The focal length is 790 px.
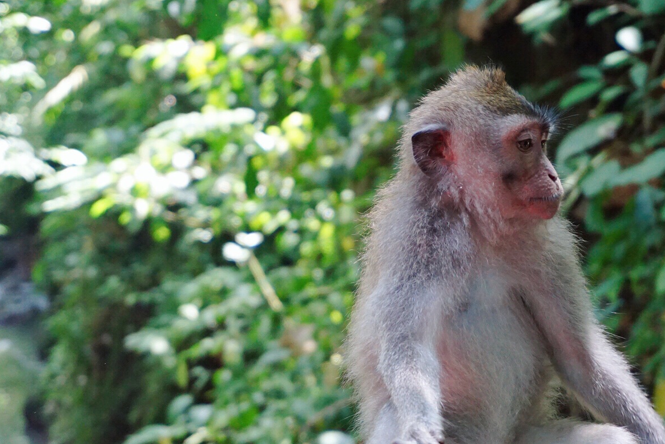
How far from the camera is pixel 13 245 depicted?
4.50 m

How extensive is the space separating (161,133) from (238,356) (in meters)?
1.44

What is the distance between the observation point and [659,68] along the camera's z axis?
4.39 metres

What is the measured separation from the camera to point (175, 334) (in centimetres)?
470

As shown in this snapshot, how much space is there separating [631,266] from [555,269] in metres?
1.20

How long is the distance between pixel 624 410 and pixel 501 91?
989mm

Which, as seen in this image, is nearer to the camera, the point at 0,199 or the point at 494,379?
the point at 494,379

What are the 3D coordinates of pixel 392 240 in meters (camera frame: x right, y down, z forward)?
(0.16, 0.05, 2.15)

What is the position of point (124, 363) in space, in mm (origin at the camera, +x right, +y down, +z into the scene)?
(-1796, 1227, 6907)

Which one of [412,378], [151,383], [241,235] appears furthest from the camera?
[151,383]

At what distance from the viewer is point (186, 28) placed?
729cm

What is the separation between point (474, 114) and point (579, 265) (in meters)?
0.60

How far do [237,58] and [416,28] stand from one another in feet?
3.32

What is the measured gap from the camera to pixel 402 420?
5.81 feet

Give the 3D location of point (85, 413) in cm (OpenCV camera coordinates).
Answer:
(-192, 150, 623)

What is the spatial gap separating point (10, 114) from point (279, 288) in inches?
82.5

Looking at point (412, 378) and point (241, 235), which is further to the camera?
point (241, 235)

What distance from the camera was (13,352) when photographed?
431 centimetres

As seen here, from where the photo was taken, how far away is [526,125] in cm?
216

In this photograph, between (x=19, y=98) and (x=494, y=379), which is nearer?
(x=494, y=379)

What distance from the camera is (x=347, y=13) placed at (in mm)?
4282

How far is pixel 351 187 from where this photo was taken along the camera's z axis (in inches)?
198

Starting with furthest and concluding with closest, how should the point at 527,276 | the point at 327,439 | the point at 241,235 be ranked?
the point at 241,235, the point at 327,439, the point at 527,276
